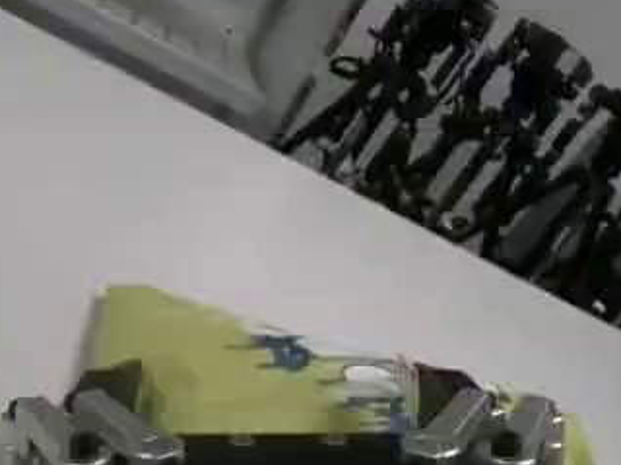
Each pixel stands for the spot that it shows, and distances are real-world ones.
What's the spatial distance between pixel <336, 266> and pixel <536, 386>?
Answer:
Looks like 17.9 centimeters.
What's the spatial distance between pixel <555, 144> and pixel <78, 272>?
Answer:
Looks like 149.9 centimeters.
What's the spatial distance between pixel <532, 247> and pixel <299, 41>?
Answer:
Looks like 78.2 centimeters.
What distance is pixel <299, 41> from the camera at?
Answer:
Maybe 104.3 centimeters.
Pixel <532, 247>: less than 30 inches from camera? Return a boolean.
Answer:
false
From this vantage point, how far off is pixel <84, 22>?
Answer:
About 92.8 centimeters from the camera.
